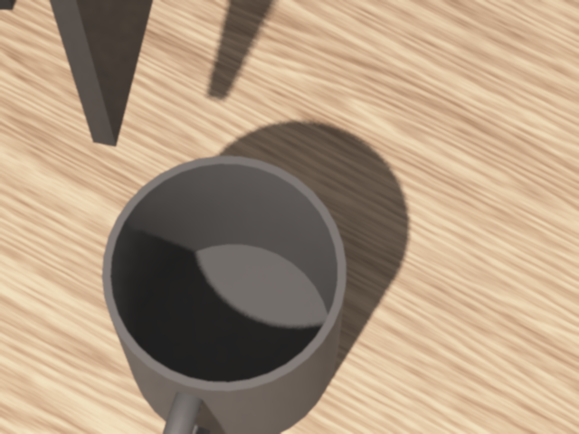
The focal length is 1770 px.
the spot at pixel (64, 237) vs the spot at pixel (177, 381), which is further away The spot at pixel (64, 237)
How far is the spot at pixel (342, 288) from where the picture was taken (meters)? 0.614 m
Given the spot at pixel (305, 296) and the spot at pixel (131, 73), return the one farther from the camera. The spot at pixel (305, 296)
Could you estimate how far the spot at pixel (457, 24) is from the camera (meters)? 0.757 m
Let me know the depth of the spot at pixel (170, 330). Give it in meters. 0.712 m
